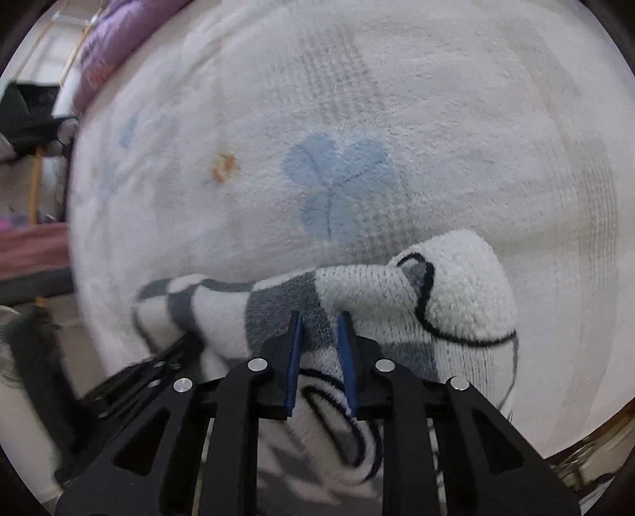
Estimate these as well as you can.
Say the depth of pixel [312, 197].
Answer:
About 0.164 metres
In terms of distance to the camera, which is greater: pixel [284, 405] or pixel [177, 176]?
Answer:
Pixel [177, 176]
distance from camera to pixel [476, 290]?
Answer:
About 0.080 metres
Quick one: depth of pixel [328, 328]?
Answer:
About 0.105 metres
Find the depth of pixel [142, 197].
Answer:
About 0.245 metres
